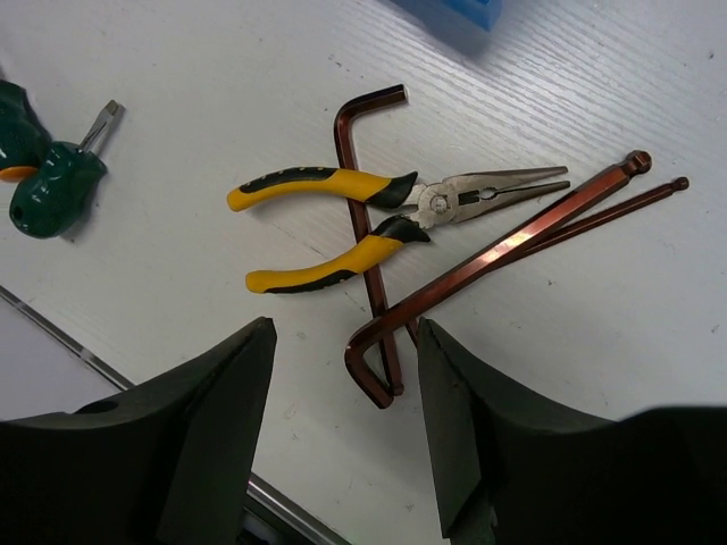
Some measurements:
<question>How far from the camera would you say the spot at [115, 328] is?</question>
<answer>Around 30.0 centimeters.</answer>
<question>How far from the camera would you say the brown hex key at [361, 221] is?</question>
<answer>Around 23.1 centimeters.</answer>
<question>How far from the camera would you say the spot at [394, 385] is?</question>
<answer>Around 24.6 centimeters.</answer>
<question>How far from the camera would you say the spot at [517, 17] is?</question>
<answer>Around 19.7 centimeters.</answer>
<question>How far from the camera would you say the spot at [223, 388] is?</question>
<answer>Around 9.7 centimeters.</answer>
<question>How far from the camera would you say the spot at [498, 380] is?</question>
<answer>Around 9.4 centimeters.</answer>
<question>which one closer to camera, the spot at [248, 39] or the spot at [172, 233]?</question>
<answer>The spot at [248, 39].</answer>
